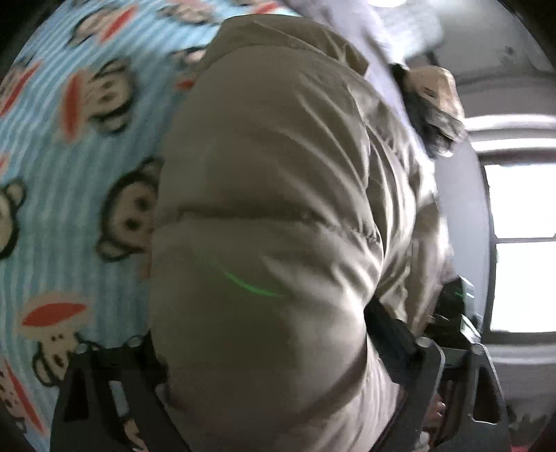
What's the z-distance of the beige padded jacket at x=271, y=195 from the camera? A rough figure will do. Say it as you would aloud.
seven centimetres

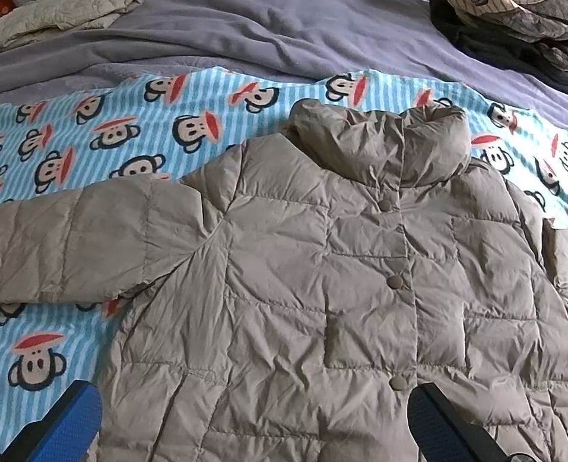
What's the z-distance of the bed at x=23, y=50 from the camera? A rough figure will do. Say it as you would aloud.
sixty-five centimetres

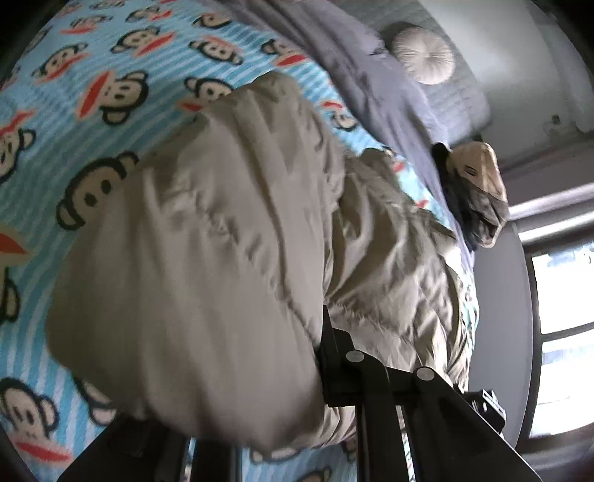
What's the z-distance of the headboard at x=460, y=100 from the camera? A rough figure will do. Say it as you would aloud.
ninety-eight centimetres

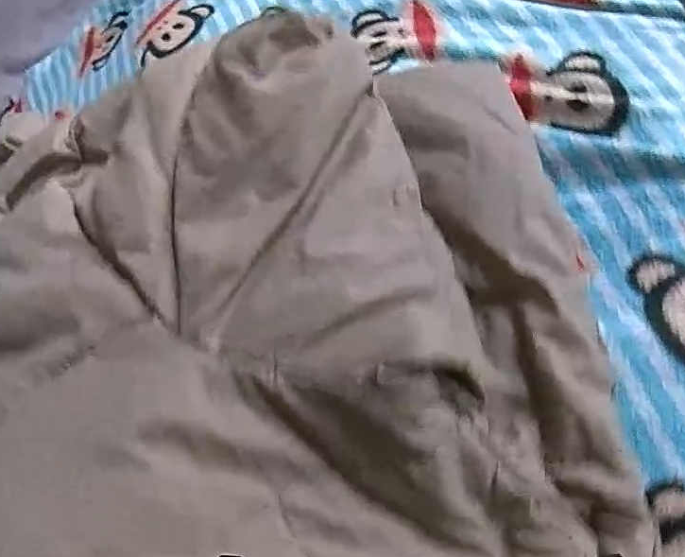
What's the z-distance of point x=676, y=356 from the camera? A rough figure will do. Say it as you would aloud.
twenty-two centimetres

